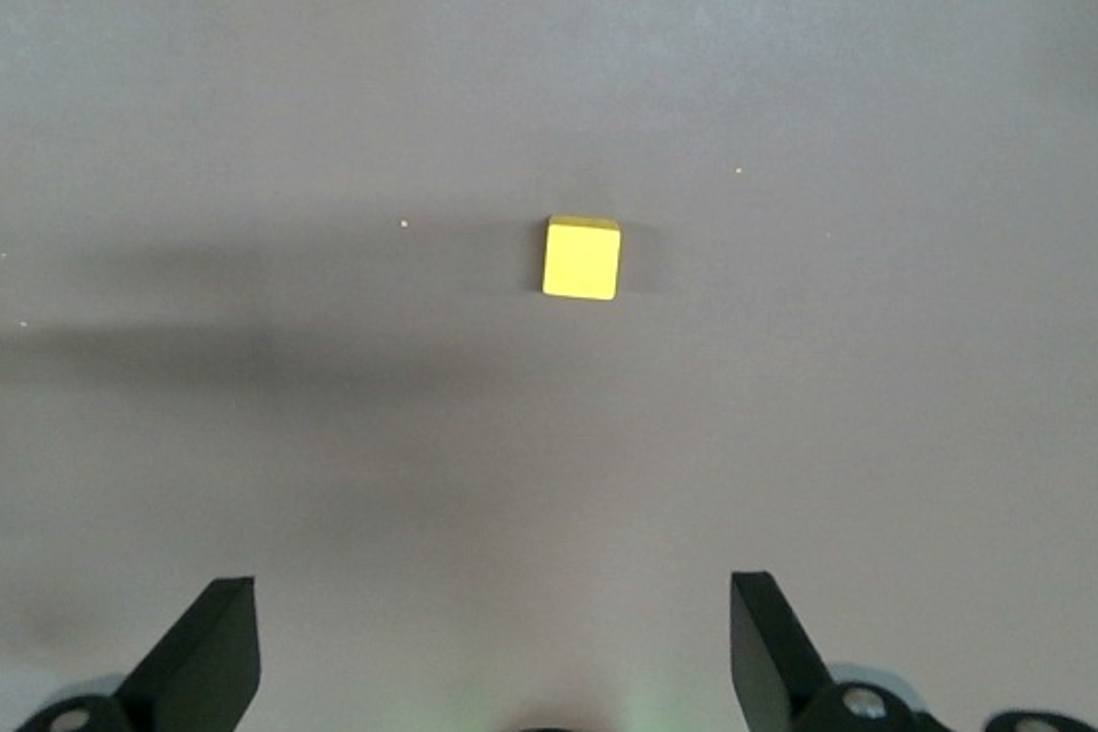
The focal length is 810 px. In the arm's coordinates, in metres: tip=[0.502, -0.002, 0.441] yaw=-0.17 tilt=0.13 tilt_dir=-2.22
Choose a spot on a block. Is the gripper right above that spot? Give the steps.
Block: at (581, 242)
Spot straight below the gripper: (559, 252)
Offset right in the image ≈ 0.015 m
Offset up in the image ≈ 0.007 m
Image right, in the arm's axes = (cos(yaw), sin(yaw)) = (cos(-0.17), sin(-0.17)) = (0.986, -0.169)
Image up, in the arm's axes = (-sin(yaw), cos(yaw)) = (0.169, 0.986)
Move = offset right × image right + offset up × image up = 0.015 × (0.986, -0.169) + 0.007 × (0.169, 0.986) = (0.016, 0.004) m
Target = tip + move = (0.502, -0.002) + (0.016, 0.004) = (0.518, 0.002) m
Distance to move = √(0.016² + 0.004²) = 0.016 m
Lined up (within 0.02 m)? 0.016 < 0.02, so yes
